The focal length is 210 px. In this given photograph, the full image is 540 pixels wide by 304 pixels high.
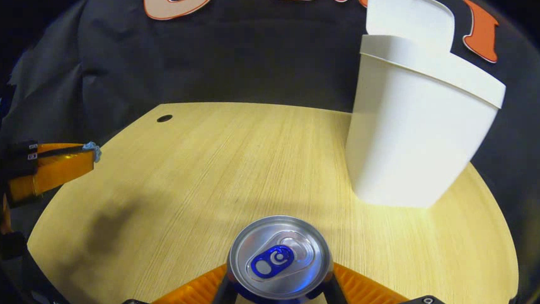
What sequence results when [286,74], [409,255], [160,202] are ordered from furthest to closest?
[286,74]
[160,202]
[409,255]

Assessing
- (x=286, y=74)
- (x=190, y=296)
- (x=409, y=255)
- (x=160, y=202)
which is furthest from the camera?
(x=286, y=74)

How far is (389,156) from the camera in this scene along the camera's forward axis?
0.709 feet

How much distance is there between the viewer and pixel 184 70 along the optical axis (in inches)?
19.27

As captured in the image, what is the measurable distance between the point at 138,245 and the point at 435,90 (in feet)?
1.28

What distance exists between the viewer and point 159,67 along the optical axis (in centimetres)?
46.2

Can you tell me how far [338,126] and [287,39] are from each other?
0.27 metres

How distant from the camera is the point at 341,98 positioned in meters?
0.50

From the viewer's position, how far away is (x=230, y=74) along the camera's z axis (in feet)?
1.71

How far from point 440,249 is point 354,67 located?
464 mm

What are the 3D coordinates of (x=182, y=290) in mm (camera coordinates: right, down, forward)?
(-52, 87, 81)

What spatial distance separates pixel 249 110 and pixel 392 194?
0.39m

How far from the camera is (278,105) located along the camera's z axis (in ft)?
1.77

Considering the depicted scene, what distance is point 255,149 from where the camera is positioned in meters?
0.34

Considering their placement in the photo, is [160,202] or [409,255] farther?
[160,202]

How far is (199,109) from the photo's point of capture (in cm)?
51.0

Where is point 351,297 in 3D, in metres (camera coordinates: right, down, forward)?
(0.044, 0.085, 0.073)

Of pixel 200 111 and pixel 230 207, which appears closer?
pixel 230 207

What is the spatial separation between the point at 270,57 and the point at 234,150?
0.31 meters

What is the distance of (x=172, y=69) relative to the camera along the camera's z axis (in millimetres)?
477

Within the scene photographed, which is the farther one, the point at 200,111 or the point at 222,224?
the point at 200,111

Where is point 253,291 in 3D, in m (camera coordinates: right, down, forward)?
(-0.009, 0.076, 0.076)

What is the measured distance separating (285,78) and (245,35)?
0.568 ft
